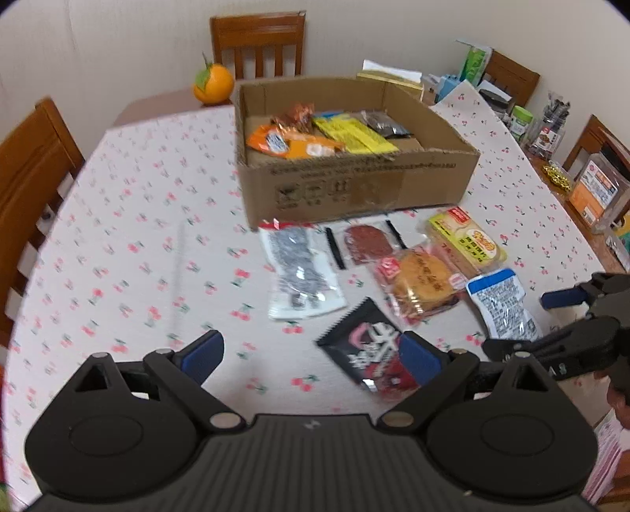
The black-and-red packet at (370, 347) has a depth from the camera of eight inches.
As the crow flies, the cardboard box at (354, 185) to the blue-and-white pouch at (504, 303) is seven inches.
The orange at (213, 85) is at a depth of seventeen inches.
The distance from the camera to the point at (276, 221) is eleven inches.
A straight line from the black-and-red packet at (370, 347) to the brown slice pack at (366, 244) would be four inches long.
The z-distance from the camera to the point at (350, 136) is fourteen inches.
